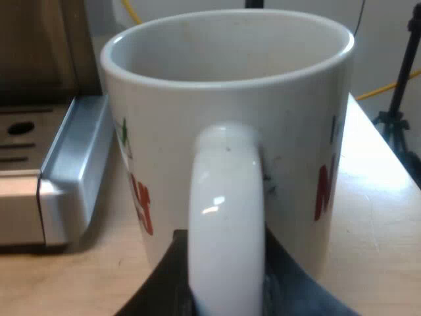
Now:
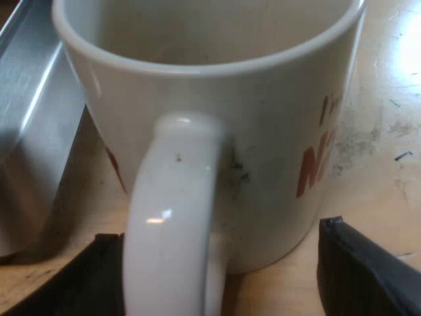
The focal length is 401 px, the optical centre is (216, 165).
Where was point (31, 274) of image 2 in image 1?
[76, 258]
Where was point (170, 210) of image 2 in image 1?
moved
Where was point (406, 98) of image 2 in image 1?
hidden
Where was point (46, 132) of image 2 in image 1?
[91, 176]
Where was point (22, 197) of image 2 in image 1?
[79, 209]
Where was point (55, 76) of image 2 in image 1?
[95, 147]
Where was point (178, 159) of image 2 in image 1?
moved
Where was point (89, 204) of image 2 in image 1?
[107, 222]
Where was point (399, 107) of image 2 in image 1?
hidden
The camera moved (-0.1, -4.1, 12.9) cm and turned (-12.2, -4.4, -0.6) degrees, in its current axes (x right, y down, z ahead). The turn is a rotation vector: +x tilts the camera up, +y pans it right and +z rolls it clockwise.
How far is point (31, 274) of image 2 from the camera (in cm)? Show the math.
Match in image 1: (76, 258)
Lens distortion: small
Without the rotation = (76, 258) rotated by (12.2, 4.4, 0.6) degrees = (112, 169)
Shift in y = 169 - 274 = -105 px
Pixels from centre = 169 - 165 = 4 px
Depth = (focal length × move down - pixels from centre × move ahead) / shift = (401 × (-4.1) - 4 × 12.9) / (-105) = (-1644.1 - 51.6) / (-105) = -1695.7 / (-105) = 16.1 cm
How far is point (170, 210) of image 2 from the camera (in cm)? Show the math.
Match in image 1: it moved, so can't triangulate
Estimated depth ≈ 7.7 cm
